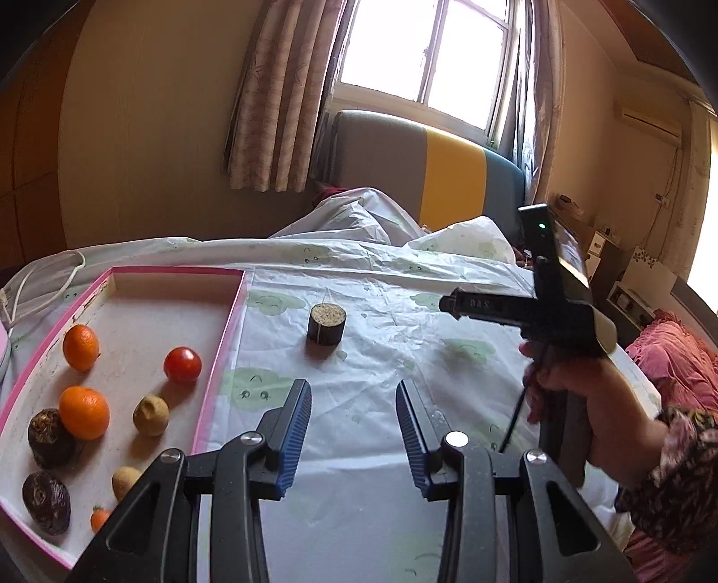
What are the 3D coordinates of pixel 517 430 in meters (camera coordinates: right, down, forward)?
(0.151, 0.107, 0.205)

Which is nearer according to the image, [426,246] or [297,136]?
[426,246]

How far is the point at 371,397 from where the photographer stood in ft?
0.718

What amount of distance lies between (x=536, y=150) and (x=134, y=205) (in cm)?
208.9

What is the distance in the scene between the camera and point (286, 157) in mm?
883

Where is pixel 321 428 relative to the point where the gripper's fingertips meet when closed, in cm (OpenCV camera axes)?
(-2.2, 4.8, 5.4)

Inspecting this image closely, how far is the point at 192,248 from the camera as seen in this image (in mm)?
328

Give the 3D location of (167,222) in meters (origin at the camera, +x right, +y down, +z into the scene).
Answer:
(-0.864, -0.426, 1.022)

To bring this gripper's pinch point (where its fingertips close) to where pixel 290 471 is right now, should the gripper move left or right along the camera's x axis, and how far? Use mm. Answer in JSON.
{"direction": "left", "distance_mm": 19}

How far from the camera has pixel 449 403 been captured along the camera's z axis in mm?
225

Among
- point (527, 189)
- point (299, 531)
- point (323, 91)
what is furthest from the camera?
point (527, 189)

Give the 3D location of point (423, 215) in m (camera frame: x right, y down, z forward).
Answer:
(0.309, -0.429, 1.127)

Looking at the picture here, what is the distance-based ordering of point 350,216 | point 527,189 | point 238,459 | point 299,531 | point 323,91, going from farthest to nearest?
point 527,189 > point 323,91 > point 350,216 > point 299,531 > point 238,459

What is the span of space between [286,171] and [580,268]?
39.15 inches

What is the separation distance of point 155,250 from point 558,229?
46.4 centimetres

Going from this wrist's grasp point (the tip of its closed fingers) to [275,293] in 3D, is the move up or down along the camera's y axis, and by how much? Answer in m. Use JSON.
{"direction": "up", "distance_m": 0.058}

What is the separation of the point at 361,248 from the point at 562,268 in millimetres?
325

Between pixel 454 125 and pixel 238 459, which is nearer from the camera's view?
pixel 238 459

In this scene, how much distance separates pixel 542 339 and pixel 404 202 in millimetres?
1040

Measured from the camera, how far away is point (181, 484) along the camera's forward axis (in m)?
0.054

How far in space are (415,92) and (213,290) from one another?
1.504m

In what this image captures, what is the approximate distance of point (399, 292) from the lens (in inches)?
14.83

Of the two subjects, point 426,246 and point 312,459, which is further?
point 426,246

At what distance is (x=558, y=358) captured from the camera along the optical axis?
15.2 centimetres

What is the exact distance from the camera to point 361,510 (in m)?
0.136

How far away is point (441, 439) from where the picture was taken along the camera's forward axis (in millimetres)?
78

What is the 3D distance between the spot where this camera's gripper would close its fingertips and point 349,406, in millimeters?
86
